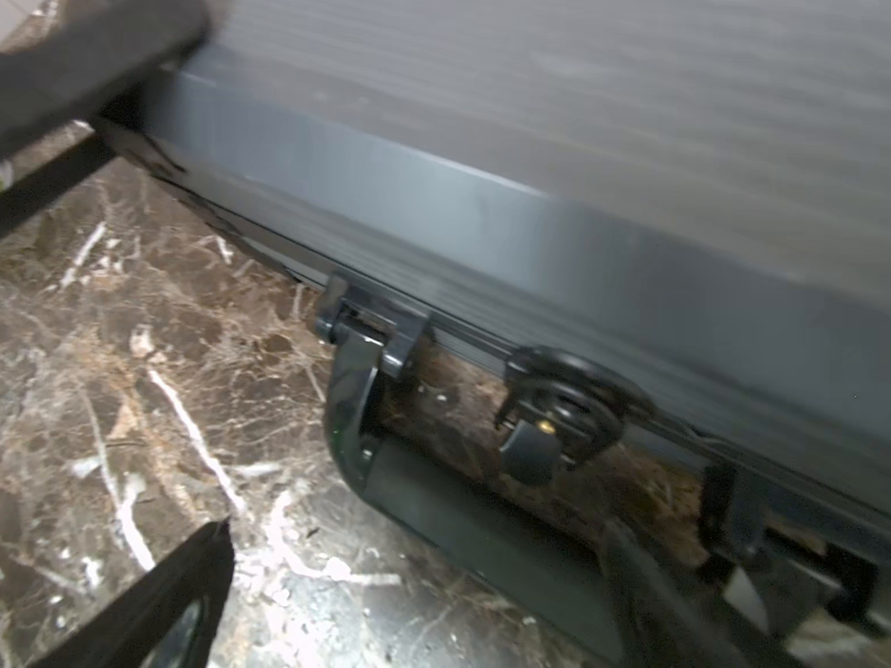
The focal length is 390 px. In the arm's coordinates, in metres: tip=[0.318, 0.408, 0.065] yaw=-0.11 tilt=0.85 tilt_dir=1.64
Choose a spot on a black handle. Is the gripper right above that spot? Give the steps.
Black handle: pixel (464, 516)
Where the gripper would land: (436, 527)
Offset right in the picture ≈ 0.010 m
Offset up in the picture ≈ 0.003 m
Picture right, in the arm's axes = (cos(yaw), sin(yaw)) = (cos(-0.11), sin(-0.11)) = (0.994, -0.110)
Picture up, in the arm's axes = (-sin(yaw), cos(yaw)) = (0.110, 0.994)
Move = offset right × picture right + offset up × picture up = 0.010 × (0.994, -0.110) + 0.003 × (0.110, 0.994) = (0.010, 0.002) m
Goal = tip + move = (0.318, 0.408) + (0.010, 0.002) = (0.328, 0.410) m
Length of the move = √(0.010² + 0.002²) = 0.010 m
Lined up (within 0.02 m)? 0.010 < 0.02, so yes
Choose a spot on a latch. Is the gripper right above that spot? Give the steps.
Latch: pixel (554, 407)
Where the gripper would land: (436, 527)
Offset right in the picture ≈ 0.034 m
Offset up in the picture ≈ 0.029 m
Picture right, in the arm's axes = (cos(yaw), sin(yaw)) = (cos(-0.11), sin(-0.11)) = (0.994, -0.110)
Picture up, in the arm's axes = (-sin(yaw), cos(yaw)) = (0.110, 0.994)
Move = offset right × picture right + offset up × picture up = 0.034 × (0.994, -0.110) + 0.029 × (0.110, 0.994) = (0.037, 0.025) m
Goal = tip + move = (0.318, 0.408) + (0.037, 0.025) = (0.355, 0.433) m
Length of the move = √(0.037² + 0.025²) = 0.045 m
Lined up (within 0.02 m)? 0.045 ≥ 0.02, so no
